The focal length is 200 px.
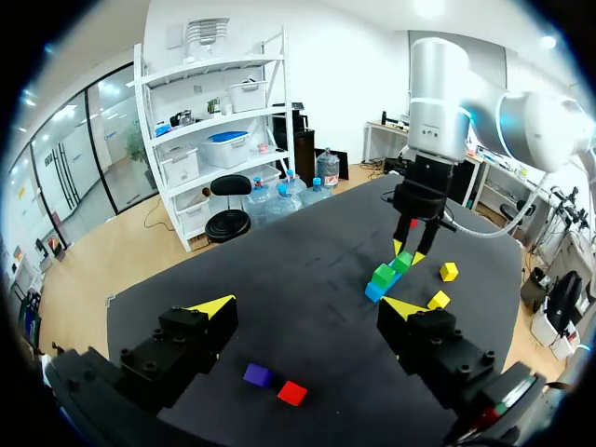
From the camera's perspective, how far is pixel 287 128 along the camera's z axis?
148.2cm

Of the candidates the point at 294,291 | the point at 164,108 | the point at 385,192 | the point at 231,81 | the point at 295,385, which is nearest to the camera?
the point at 295,385

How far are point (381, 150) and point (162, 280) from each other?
3313 mm

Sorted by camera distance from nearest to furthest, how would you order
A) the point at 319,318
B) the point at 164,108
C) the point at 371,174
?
1. the point at 319,318
2. the point at 164,108
3. the point at 371,174

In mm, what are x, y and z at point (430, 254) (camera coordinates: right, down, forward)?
(311, 68, 419)

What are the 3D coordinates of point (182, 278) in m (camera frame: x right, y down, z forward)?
(-0.285, 0.118, 0.375)

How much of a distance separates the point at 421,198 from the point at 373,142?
116.94 inches

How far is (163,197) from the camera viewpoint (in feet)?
3.711

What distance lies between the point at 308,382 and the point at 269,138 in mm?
1972

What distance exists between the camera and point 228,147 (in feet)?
4.091

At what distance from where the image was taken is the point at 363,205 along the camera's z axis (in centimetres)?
60.3

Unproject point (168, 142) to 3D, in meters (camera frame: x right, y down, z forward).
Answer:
(-1.208, -0.738, 1.274)

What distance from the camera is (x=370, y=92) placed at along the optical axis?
85.03 inches

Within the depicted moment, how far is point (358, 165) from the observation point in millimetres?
2781

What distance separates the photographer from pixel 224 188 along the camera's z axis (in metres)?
1.190

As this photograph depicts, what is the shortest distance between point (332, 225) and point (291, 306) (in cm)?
25.8

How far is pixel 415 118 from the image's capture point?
8.30 inches

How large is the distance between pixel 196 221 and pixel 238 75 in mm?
1369

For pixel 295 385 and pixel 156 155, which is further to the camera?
pixel 156 155

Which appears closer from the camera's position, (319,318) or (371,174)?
(319,318)

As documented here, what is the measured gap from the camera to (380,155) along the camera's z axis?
2.950m

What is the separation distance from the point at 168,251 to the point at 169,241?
0.152 m

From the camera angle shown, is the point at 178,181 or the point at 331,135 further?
the point at 331,135
